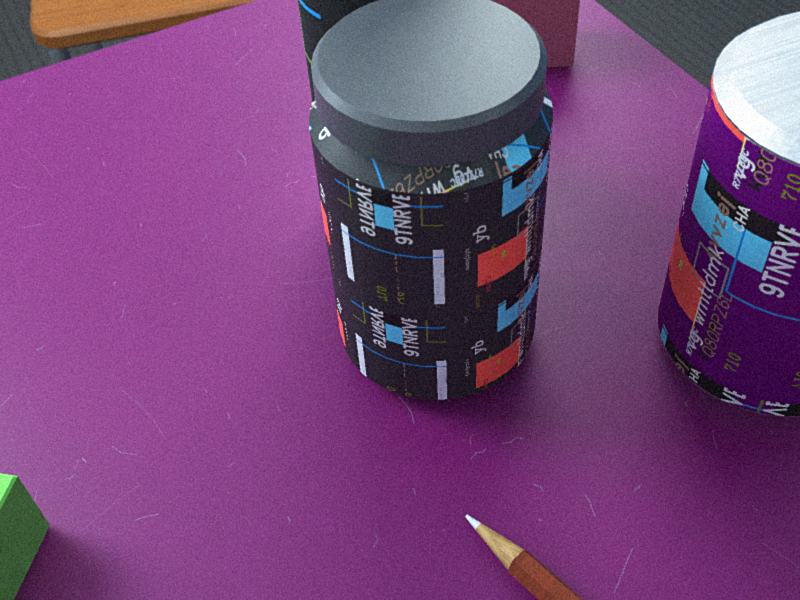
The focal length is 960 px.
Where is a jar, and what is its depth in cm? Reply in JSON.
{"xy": [433, 189], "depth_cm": 25.2}
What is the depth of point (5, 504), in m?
0.28
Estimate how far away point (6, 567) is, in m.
0.28
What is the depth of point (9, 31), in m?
2.23
